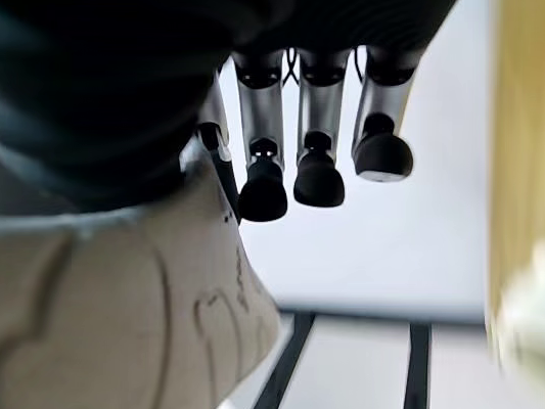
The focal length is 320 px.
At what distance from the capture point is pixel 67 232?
0.190 feet

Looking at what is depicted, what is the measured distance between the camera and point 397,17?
68 mm

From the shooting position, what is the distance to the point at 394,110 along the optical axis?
13.0 centimetres

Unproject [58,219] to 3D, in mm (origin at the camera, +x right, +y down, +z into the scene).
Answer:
(-41, 3, 59)

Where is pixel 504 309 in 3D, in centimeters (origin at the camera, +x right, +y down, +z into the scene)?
(18.8, 8.5, 26.7)

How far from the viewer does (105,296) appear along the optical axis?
0.197 ft

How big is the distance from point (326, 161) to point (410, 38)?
0.223ft

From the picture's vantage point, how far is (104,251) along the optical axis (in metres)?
0.062

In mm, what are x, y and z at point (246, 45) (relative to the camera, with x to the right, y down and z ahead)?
(-5, -33, 67)

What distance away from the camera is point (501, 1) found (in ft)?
0.755

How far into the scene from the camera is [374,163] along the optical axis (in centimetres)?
12.2

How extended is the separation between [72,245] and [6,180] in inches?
2.14

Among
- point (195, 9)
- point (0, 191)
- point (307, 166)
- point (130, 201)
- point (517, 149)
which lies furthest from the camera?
point (517, 149)

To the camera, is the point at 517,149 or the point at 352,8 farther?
the point at 517,149

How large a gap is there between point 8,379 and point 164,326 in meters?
0.030

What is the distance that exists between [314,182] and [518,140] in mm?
212

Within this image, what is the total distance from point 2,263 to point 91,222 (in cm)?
1.7

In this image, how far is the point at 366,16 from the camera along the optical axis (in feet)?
0.214

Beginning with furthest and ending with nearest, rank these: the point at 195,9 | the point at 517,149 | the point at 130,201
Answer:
the point at 517,149, the point at 130,201, the point at 195,9

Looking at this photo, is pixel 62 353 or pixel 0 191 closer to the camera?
pixel 62 353

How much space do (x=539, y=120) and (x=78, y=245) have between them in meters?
0.303

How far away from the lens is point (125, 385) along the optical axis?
0.059 meters

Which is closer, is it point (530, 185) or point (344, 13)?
point (344, 13)
